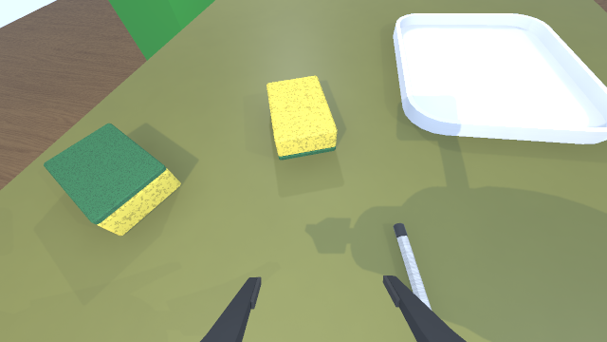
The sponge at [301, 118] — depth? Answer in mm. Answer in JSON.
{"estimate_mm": 248}

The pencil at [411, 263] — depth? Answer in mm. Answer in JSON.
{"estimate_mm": 182}

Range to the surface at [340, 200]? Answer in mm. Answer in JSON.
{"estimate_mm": 226}

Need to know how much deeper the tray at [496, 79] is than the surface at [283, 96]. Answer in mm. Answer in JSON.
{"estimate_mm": 42}

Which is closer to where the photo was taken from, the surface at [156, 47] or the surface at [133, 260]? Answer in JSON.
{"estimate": "surface at [133, 260]"}

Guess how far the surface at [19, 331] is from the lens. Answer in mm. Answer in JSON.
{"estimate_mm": 179}

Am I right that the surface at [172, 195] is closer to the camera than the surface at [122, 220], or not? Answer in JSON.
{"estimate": false}

